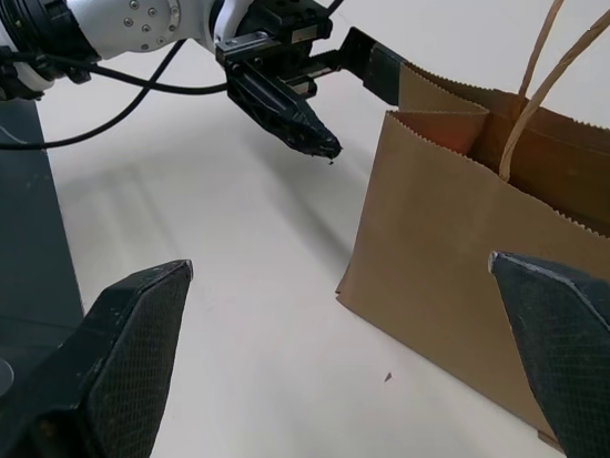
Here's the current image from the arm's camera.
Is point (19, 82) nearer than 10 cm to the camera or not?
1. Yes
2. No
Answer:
2
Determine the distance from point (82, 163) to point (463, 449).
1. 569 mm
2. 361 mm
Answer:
2
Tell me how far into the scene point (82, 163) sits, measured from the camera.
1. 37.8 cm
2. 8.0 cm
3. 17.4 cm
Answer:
1
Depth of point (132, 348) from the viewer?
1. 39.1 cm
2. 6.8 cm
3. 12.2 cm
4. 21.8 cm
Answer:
2
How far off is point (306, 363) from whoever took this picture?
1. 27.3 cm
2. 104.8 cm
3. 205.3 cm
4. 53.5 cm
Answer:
1
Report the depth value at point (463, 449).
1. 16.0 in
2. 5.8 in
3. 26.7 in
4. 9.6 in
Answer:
4
